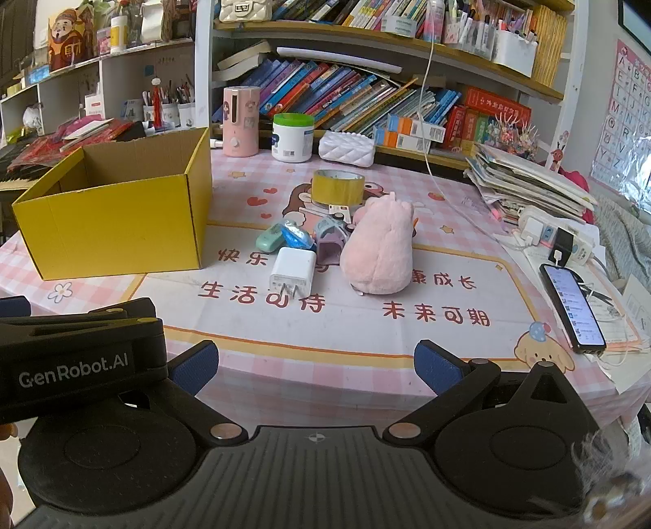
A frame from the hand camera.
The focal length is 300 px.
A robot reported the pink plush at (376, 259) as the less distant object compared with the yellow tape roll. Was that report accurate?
yes

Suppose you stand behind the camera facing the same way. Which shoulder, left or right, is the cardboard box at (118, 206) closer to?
left

